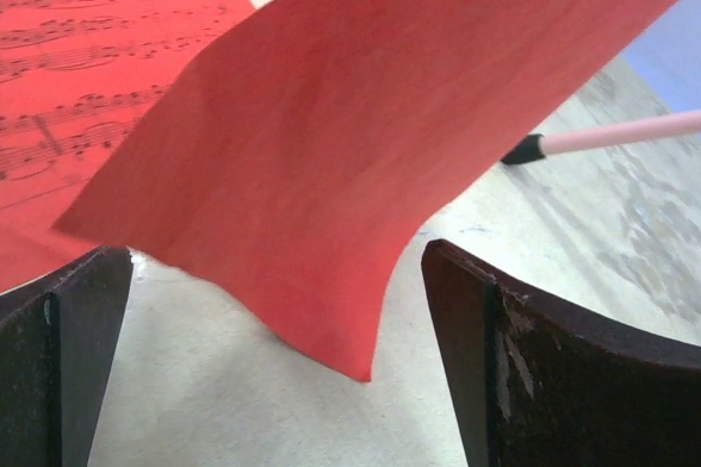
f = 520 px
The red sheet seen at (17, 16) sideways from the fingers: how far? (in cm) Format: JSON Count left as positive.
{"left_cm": 12.1}

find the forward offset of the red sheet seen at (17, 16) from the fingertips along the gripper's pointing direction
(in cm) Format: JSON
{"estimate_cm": 13.3}

